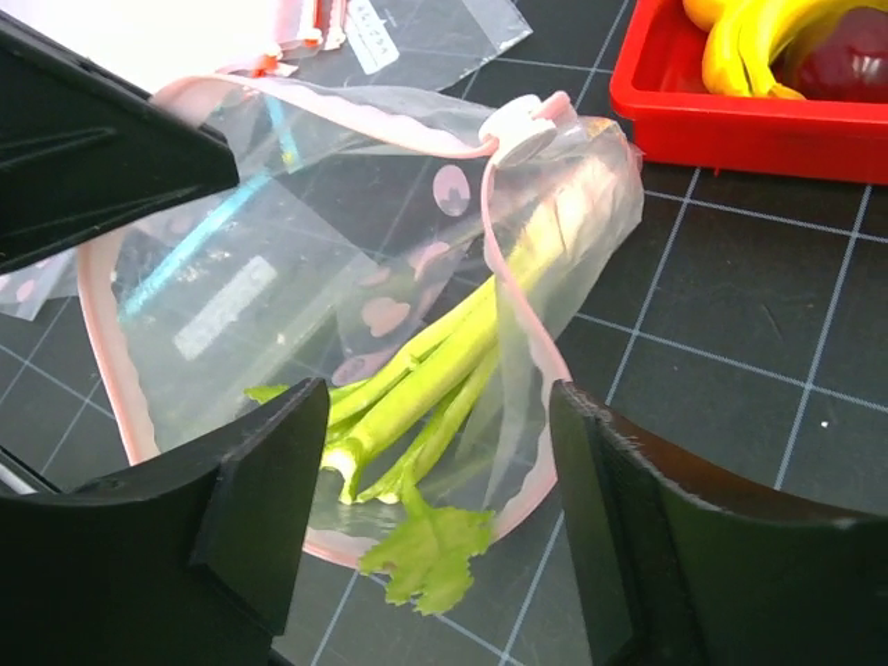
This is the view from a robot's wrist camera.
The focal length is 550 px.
Q: In image coordinates, is the end effector's position left of the red tray @ (688,125)?
A: Yes
Q: The red apple @ (840,65): which way does the red tray @ (688,125) have to move to get there, right or left?
A: right
Q: Is a 10 cm forward movement of the gripper going to overshoot the red apple @ (840,65) with the fingertips?
A: No
Q: Would the fingertips stop short of the red tray @ (688,125) with the gripper advancing 10 cm?
A: Yes
